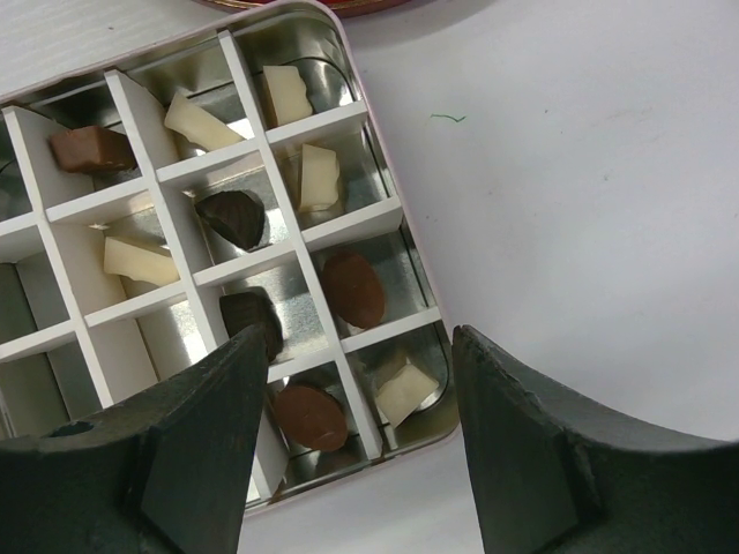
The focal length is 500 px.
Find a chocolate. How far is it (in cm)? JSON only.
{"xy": [91, 149], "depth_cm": 20.5}
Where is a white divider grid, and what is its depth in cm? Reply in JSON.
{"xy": [72, 207], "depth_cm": 19.1}
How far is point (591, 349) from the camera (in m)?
0.244
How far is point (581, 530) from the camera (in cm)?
6.3
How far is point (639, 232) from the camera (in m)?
0.245
